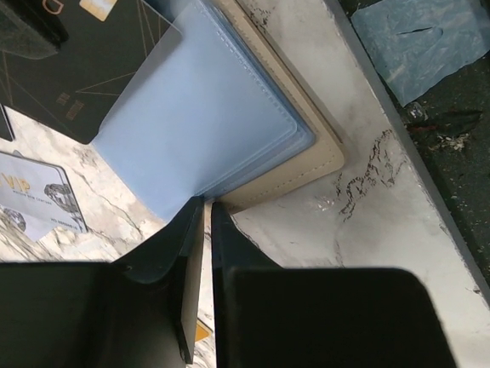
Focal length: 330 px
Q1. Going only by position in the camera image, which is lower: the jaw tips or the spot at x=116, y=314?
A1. the spot at x=116, y=314

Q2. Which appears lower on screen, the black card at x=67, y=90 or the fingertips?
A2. the fingertips

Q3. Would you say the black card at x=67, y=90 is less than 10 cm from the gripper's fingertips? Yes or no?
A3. yes

